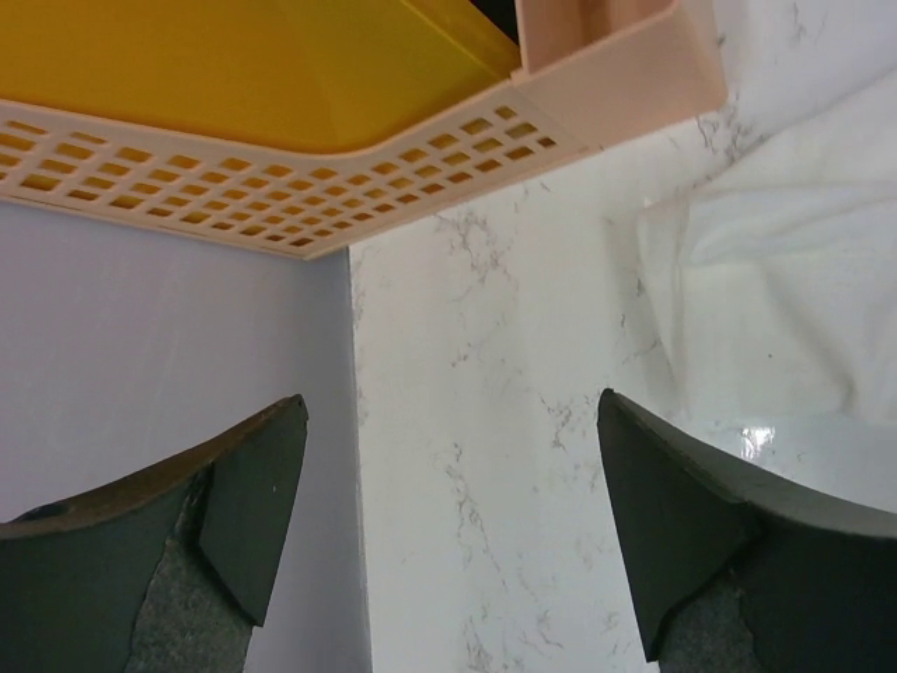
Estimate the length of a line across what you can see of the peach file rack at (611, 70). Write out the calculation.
Real span ≈ 36.1 cm
Opposite edges: (31, 204), (721, 69)
Span in the image = sqrt((721 - 31)^2 + (204 - 69)^2) = 703 px
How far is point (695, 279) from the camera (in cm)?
26.7
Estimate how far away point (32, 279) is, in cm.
30.1
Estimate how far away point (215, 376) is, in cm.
37.8
